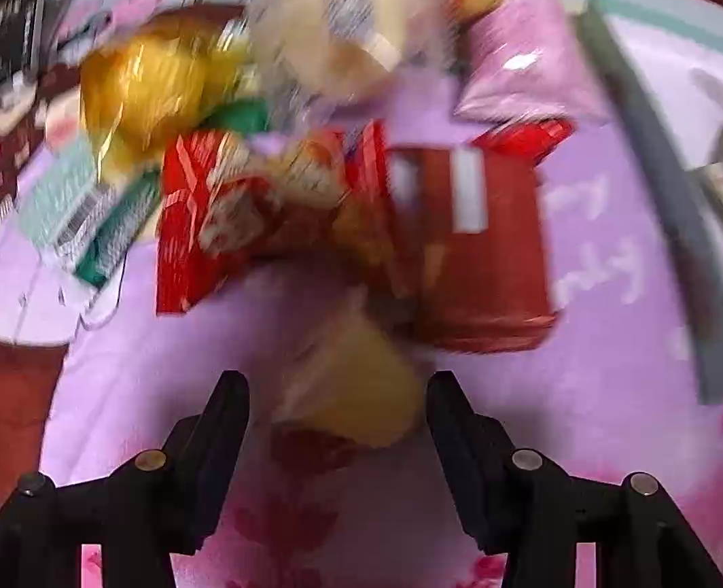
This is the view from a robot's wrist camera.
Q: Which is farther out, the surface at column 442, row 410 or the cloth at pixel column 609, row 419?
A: The cloth at pixel column 609, row 419.
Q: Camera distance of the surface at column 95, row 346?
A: 13.6 centimeters.
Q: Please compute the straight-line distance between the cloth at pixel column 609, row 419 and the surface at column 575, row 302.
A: 4.4 centimeters.
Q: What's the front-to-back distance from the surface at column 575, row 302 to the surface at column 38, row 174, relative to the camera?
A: 2.6 centimeters.
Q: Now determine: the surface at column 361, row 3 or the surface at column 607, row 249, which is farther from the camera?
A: The surface at column 607, row 249.
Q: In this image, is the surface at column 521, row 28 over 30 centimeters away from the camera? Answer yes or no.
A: No.
